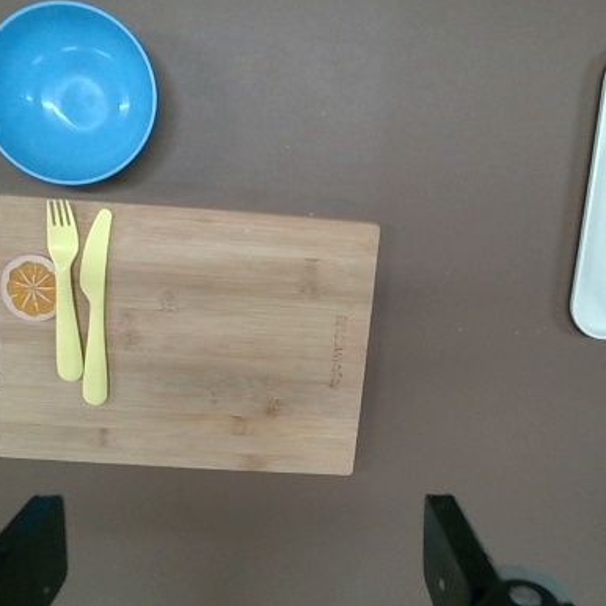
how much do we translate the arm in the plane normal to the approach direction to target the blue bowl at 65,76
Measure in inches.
6.6 in to the left and 7.7 in up, then it's aligned.
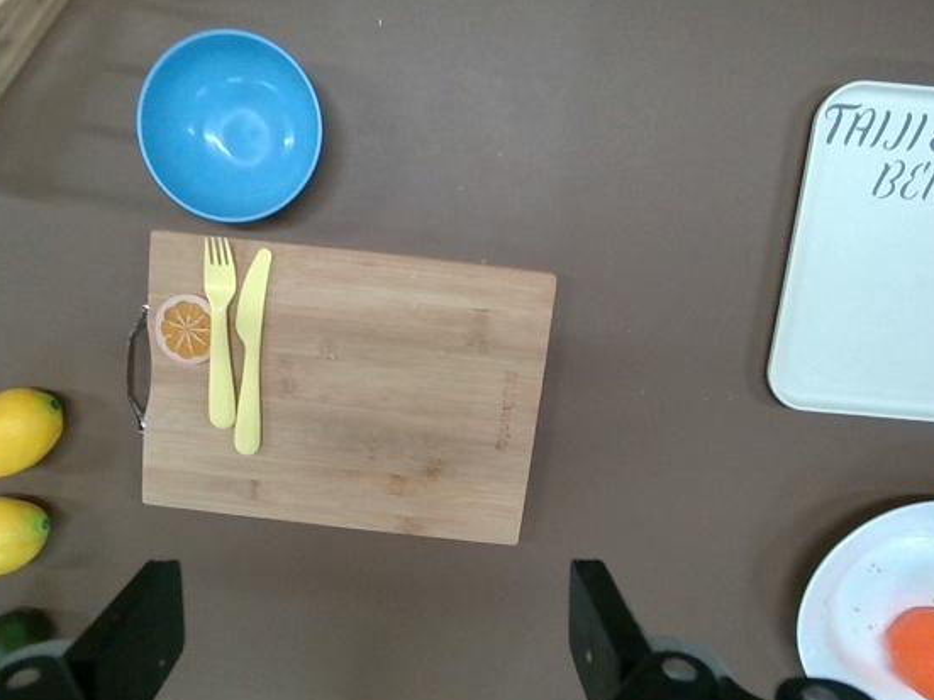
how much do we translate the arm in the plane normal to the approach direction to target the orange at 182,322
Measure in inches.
7.3 in to the left and 1.2 in up, then it's aligned.
